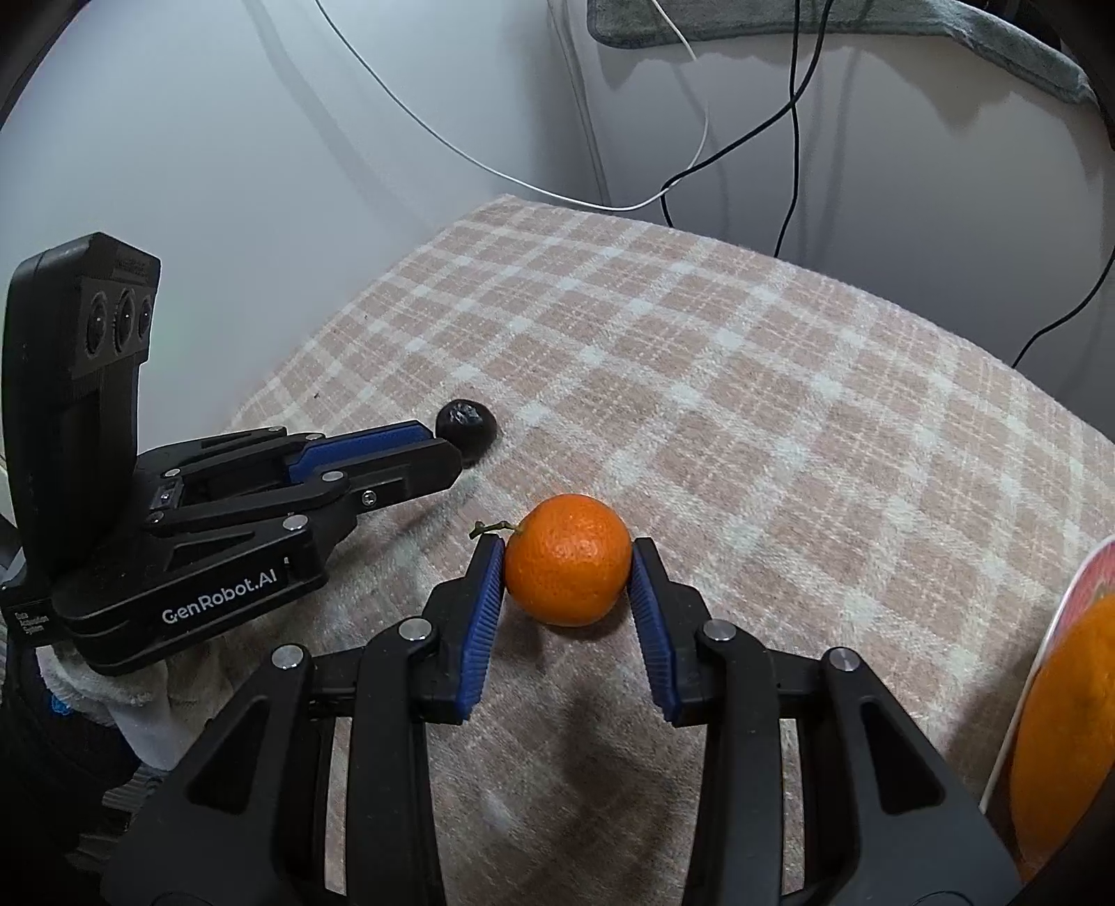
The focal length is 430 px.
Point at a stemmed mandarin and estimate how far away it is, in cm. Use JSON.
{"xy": [565, 559], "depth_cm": 10.2}
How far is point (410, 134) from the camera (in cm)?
26.5
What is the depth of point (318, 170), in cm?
22.9
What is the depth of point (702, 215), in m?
0.384
